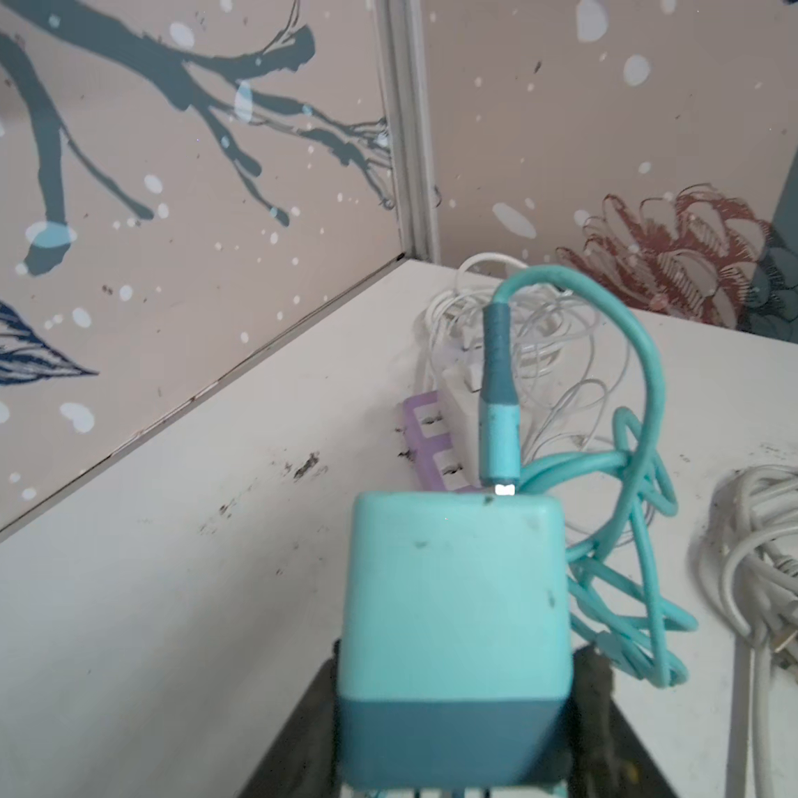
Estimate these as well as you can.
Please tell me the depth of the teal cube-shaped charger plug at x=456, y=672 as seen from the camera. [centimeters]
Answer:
8cm
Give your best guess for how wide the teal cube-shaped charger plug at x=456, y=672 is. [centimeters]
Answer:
4cm
